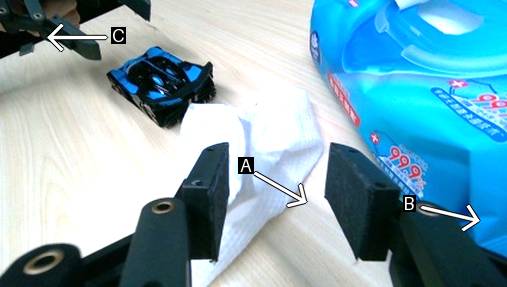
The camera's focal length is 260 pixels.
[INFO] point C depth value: 230 millimeters
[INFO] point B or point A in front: point B
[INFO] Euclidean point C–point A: 259 millimeters
